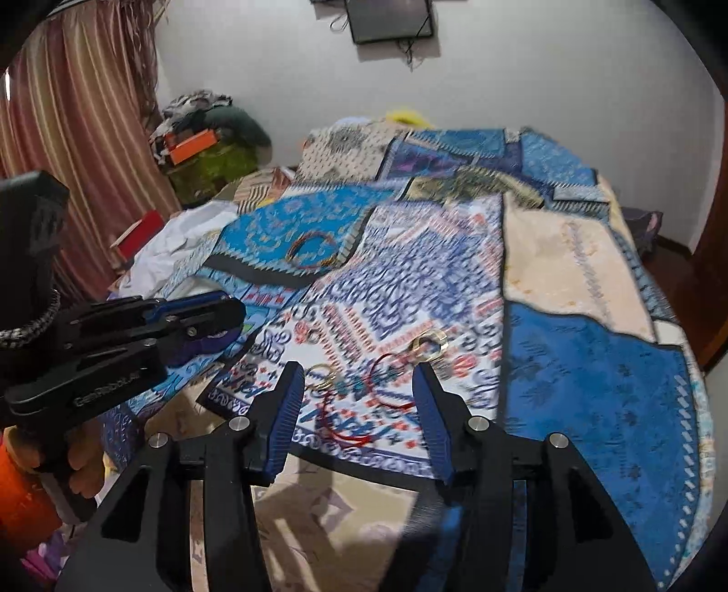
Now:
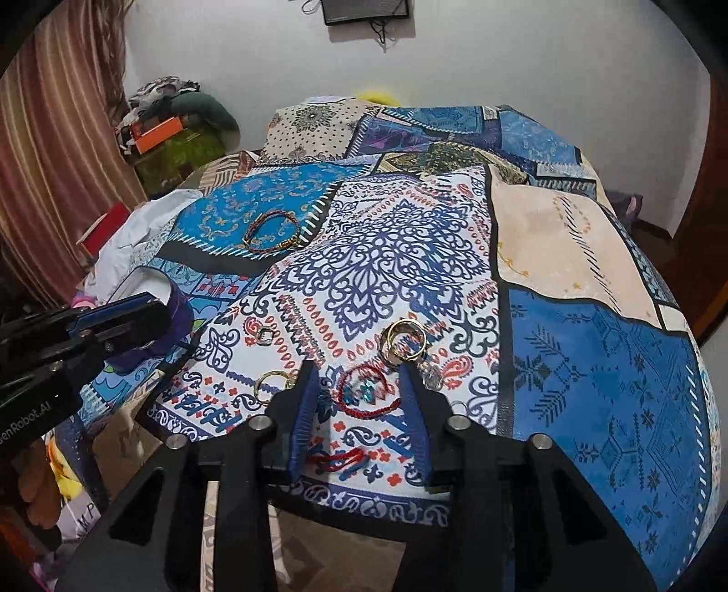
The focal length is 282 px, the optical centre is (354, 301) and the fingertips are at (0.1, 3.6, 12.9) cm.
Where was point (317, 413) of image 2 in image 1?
[353, 394]
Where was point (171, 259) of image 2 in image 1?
[219, 269]
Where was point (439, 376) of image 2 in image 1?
[450, 368]
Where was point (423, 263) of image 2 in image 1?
[441, 283]
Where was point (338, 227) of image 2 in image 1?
[371, 250]
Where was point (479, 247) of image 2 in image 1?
[489, 270]
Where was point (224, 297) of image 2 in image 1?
[272, 306]
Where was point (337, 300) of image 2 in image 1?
[371, 309]
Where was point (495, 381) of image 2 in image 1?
[496, 374]
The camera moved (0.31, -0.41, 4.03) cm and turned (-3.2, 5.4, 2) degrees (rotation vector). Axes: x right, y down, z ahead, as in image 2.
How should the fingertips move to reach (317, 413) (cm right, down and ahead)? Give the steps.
Match in image 1: (353, 394)
Lens distortion: too large to triangulate
Estimated depth ≈ 11.6 cm
Right of the camera ≈ -1.6 cm
Down from the camera ≈ 4.9 cm
Offset = (right, down, depth) − fingertips = (-1.6, 4.9, 11.6) − (0.1, 3.6, 12.9) = (-1.7, 1.3, -1.3) cm
Would closing now pinch that exact spot? yes
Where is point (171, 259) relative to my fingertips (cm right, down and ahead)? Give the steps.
Match in image 1: (219, 269)
Lens distortion: too large to triangulate
Estimated depth ≈ 26.7 cm
Right of the camera ≈ -20.7 cm
Down from the camera ≈ -4.8 cm
Offset = (right, down, depth) − fingertips = (-20.7, -4.8, 26.7) − (0.1, 3.6, 12.9) = (-20.8, -8.4, 13.8) cm
Would closing now pinch that exact spot? no
